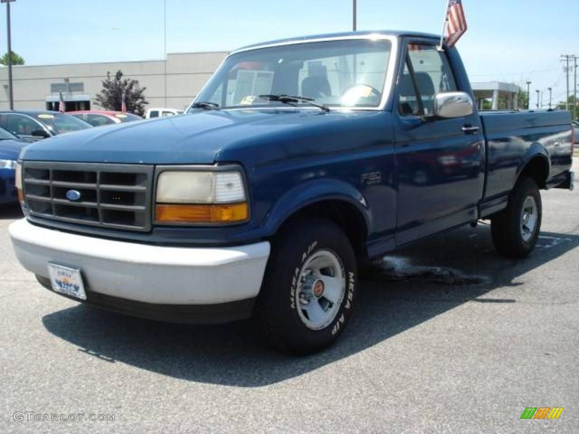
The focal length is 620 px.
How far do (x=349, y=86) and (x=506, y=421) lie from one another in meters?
2.43

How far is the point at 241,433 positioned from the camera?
276 cm

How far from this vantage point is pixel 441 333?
4.04 metres

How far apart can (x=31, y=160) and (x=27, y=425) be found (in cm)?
166

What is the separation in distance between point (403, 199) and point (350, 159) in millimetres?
643

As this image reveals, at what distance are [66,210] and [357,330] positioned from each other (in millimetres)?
1989

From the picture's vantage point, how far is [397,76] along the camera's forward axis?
4.32 meters

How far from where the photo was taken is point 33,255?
365 centimetres

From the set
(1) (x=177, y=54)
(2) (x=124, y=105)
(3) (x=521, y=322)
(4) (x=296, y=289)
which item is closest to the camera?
(4) (x=296, y=289)

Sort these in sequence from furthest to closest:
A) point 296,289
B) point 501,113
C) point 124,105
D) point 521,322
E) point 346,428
1. point 124,105
2. point 501,113
3. point 521,322
4. point 296,289
5. point 346,428

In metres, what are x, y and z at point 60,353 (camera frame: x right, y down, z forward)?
(-1.37, 0.81, 3.70)

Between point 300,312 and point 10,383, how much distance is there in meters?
1.59

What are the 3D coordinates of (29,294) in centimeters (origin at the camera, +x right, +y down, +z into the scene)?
(-207, 61, 493)

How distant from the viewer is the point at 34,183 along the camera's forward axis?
12.5 ft

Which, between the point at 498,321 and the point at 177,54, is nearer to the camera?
the point at 498,321

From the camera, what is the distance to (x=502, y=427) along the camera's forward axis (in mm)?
2805

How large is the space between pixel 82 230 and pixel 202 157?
0.90m

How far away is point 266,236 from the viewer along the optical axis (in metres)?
3.26

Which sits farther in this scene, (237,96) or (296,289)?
(237,96)

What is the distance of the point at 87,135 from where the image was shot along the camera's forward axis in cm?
376

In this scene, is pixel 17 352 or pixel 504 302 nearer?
pixel 17 352

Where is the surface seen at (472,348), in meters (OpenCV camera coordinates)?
(1.11, 0.80, 3.76)

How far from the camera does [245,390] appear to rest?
10.5 feet
